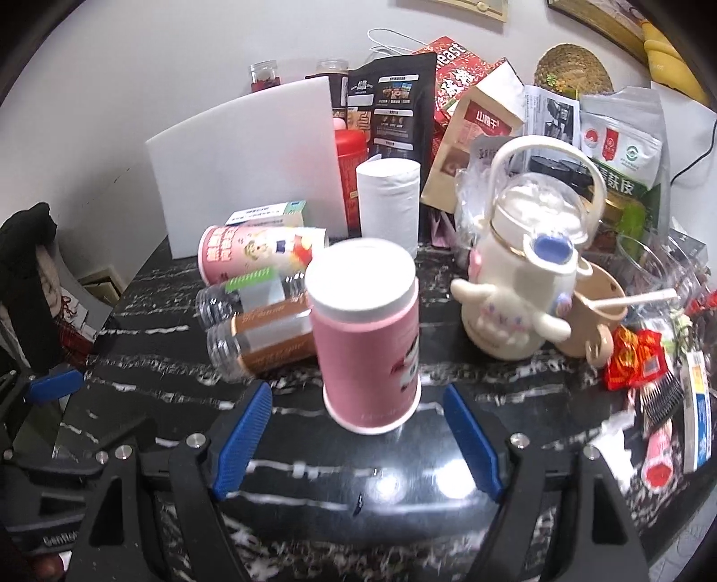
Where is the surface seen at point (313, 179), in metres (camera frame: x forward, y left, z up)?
(0.357, 0.060, 0.185)

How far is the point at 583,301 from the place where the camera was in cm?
19.1

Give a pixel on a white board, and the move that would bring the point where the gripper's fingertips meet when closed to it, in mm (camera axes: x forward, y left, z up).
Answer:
(251,161), offset (213, 156, 254)

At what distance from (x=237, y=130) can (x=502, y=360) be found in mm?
451

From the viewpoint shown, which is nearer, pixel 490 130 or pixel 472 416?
pixel 472 416

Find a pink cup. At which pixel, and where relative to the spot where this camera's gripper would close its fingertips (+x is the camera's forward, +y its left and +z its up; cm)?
[369,340], offset (1.0, -0.5, 2.1)

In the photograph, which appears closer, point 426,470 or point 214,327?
point 426,470

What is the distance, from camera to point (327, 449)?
20.9 cm

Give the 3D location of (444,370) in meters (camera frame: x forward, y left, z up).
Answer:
(0.251, -0.085, -0.058)

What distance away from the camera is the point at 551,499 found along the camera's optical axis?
0.144 meters

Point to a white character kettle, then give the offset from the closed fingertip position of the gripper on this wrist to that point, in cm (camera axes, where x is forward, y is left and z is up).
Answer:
(520, 286), offset (4.5, -11.7, 5.3)

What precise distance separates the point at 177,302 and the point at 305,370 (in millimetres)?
255

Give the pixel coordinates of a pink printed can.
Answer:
(260, 255)

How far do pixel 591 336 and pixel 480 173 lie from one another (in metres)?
0.205

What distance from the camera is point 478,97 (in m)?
0.241

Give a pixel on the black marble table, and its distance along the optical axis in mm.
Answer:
[403, 483], 183 mm

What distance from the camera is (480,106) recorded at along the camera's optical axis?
253 mm

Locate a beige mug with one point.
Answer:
(596, 318)

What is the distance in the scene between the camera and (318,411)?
23.4 centimetres

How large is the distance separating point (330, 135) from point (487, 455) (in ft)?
1.220

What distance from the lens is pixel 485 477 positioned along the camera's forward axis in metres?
0.066

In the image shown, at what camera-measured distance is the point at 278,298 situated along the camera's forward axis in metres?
0.281

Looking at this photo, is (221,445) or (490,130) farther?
(490,130)
